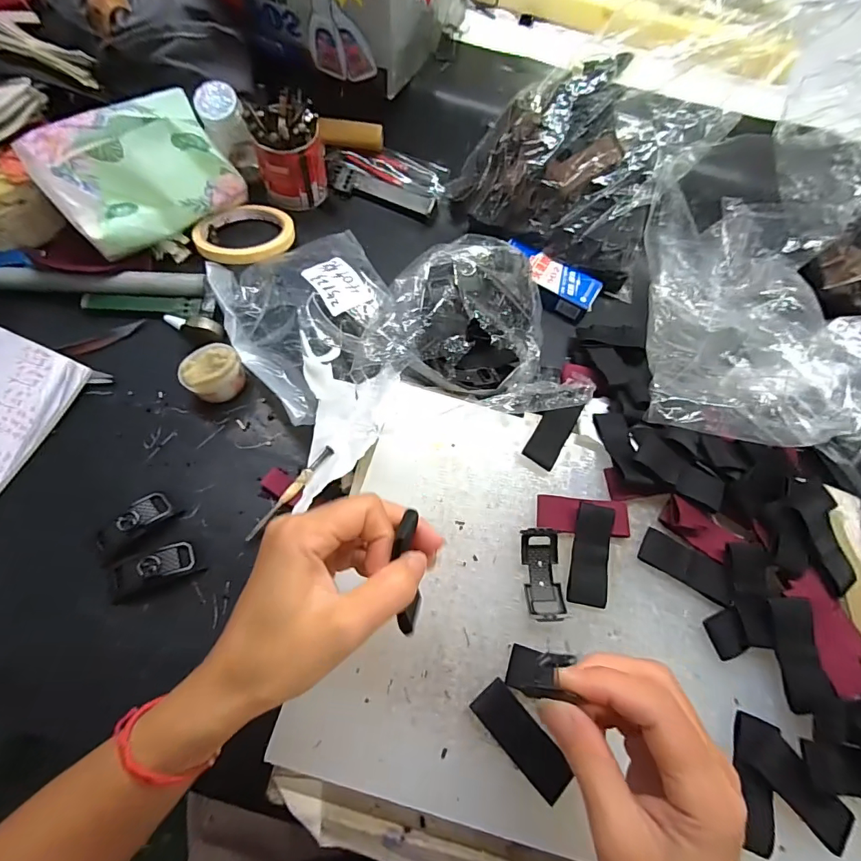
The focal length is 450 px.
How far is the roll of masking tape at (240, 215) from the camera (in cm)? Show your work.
Edges: (194, 247), (294, 222)
True span: about 10.0 cm
Apparent span = sqrt((294 - 194)^2 + (247 - 222)^2) = 103 px
Distance = focal length * true span / apparent span = 450 * 10.0 / 103 = 43.7 cm
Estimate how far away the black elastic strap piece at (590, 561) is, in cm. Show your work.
Edges: (595, 502), (584, 606)
True span: about 7.2 cm
Apparent span = sqrt((595 - 584)^2 + (606 - 502)^2) = 105 px
Distance = focal length * true span / apparent span = 450 * 7.2 / 105 = 30.9 cm
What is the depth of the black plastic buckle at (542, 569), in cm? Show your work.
Edges: (536, 528), (547, 621)
True span: about 6.3 cm
Apparent span = sqrt((547 - 536)^2 + (621 - 528)^2) = 94 px
Distance = focal length * true span / apparent span = 450 * 6.3 / 94 = 30.2 cm
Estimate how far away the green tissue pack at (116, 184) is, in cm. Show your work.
Edges: (56, 208), (205, 131)
True span: about 15.1 cm
Apparent span = sqrt((205 - 56)^2 + (208 - 131)^2) = 168 px
Distance = focal length * true span / apparent span = 450 * 15.1 / 168 = 40.4 cm
